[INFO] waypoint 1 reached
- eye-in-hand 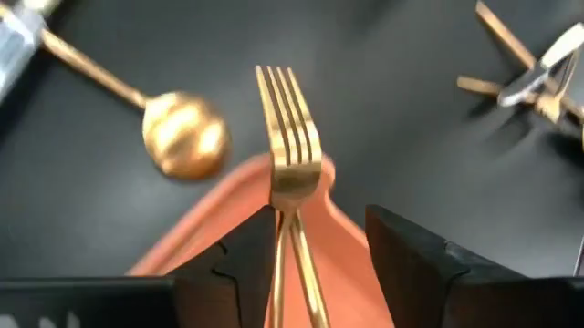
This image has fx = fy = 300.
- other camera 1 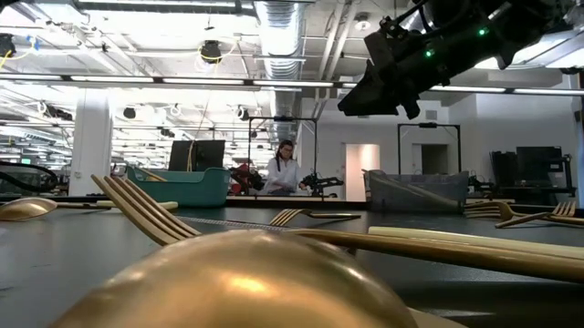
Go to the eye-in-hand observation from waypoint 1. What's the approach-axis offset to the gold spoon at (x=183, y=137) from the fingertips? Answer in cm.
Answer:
7.3 cm
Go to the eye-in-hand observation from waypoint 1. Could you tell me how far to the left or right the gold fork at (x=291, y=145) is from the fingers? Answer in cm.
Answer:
1.1 cm left
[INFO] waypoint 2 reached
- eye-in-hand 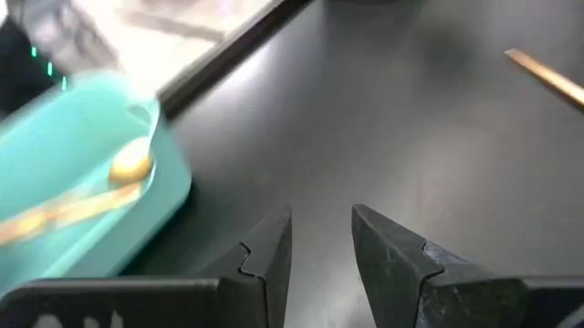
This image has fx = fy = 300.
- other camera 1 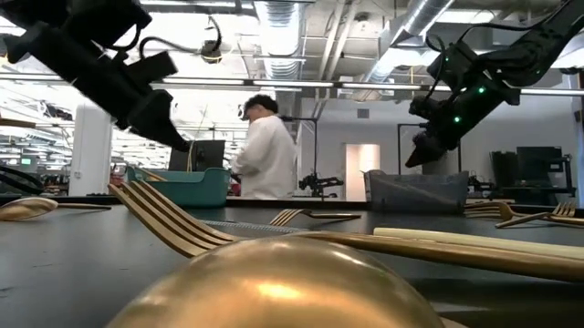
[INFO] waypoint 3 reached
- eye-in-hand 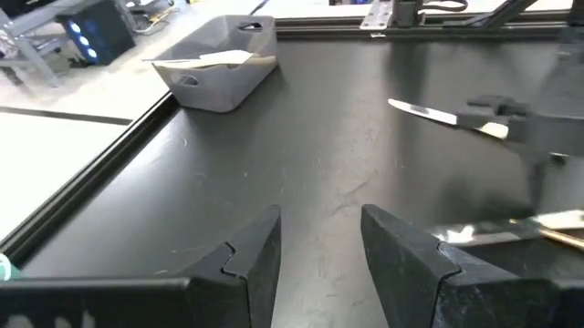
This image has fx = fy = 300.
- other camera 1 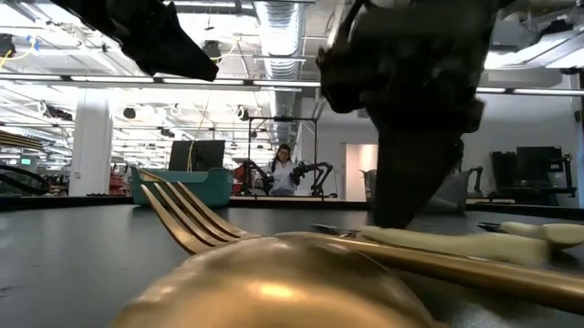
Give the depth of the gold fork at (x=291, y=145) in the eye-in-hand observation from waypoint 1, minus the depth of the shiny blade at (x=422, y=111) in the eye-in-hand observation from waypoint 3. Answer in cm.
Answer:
-30.4 cm
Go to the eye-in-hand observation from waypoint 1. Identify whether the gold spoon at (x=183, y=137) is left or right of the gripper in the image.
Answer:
Left
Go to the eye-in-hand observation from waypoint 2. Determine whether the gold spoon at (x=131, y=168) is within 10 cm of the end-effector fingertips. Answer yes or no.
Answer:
No
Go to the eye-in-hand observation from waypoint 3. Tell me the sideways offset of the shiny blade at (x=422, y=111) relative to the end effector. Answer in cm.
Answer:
16.2 cm right
